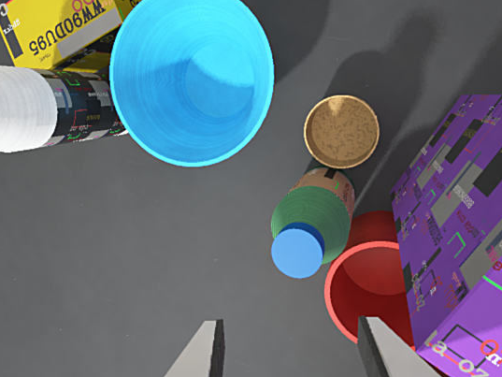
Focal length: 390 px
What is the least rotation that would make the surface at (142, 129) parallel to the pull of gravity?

Around 25°.

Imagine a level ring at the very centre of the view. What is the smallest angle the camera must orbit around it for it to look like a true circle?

Around 22°.

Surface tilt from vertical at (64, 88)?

Around 0°.

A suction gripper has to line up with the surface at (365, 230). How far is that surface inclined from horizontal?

Around 89°.

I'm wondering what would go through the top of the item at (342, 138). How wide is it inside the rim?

Around 5.7 cm.

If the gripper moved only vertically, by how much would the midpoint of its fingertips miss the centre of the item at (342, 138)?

Around 5.4 cm.

